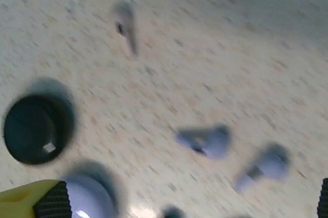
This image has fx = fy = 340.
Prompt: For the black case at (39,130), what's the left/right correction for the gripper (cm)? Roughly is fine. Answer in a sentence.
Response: Measured sideways from the fingers, the position of the black case at (39,130) is 10 cm to the left.

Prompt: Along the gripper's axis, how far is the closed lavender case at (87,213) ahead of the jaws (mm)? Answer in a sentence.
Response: The forward distance from the fingertips along the gripper's axis to the closed lavender case at (87,213) is 80 mm.

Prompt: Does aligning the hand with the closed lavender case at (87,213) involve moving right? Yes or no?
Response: No

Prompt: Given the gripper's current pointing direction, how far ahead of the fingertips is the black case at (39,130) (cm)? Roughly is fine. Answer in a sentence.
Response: The approach-axis offset between the TCP and the black case at (39,130) is 11 cm.

